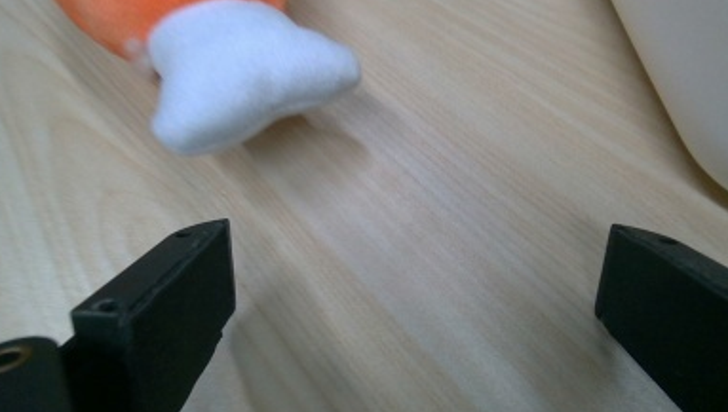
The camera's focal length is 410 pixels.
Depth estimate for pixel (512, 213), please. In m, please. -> 0.114m
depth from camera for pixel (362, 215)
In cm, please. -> 11.5cm
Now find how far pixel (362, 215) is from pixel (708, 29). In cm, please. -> 10.8cm
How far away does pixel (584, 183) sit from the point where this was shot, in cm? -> 11.7cm
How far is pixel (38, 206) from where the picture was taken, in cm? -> 12.2cm
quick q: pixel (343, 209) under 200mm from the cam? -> Yep
